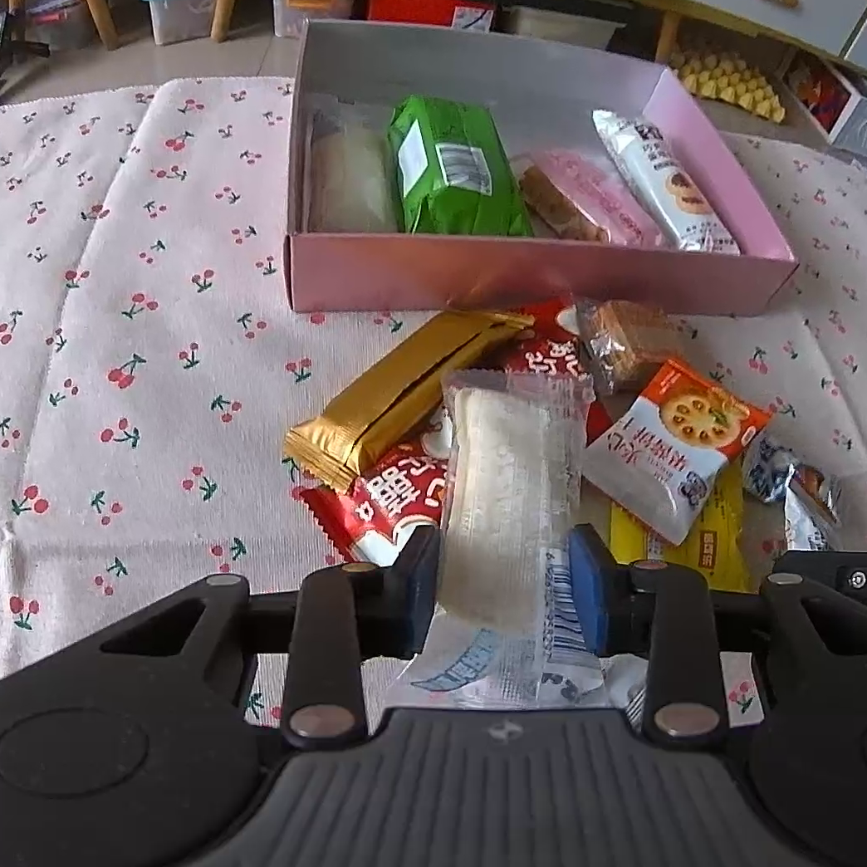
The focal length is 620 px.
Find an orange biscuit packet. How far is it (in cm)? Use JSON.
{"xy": [658, 462], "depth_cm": 22.3}
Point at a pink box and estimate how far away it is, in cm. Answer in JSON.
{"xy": [542, 91], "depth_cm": 38.8}
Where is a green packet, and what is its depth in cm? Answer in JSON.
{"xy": [455, 178], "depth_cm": 24.8}
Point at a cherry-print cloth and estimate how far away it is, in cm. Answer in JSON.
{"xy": [81, 361], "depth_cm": 21.7}
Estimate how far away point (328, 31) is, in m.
0.313
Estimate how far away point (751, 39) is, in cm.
127.6
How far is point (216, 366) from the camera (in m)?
0.231
